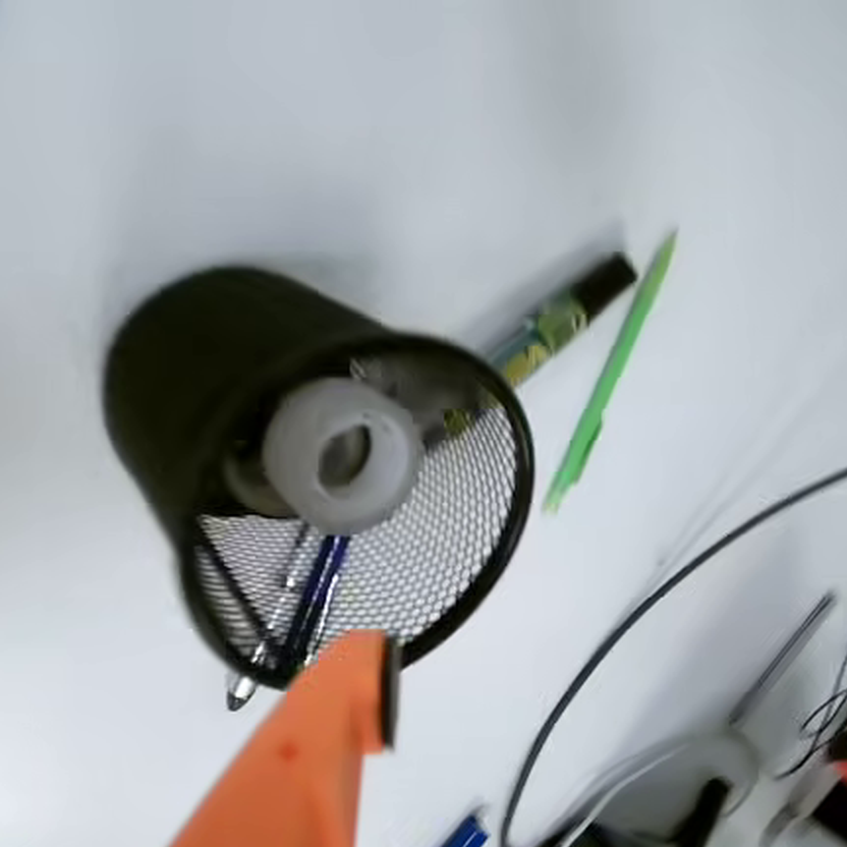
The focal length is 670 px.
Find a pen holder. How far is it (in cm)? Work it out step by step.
Location: (211, 354)
Opposite edges: (165, 531), (502, 378)
Size in pixels = √((502 - 165)² + (531 - 378)²) = 370 px
Physical size ≈ 8.1 cm
Depth = focal length × physical size / size in pixels = 670 × 8.1 / 370 = 14.7 cm
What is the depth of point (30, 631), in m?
0.225
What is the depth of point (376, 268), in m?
0.241
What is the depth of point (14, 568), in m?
0.214
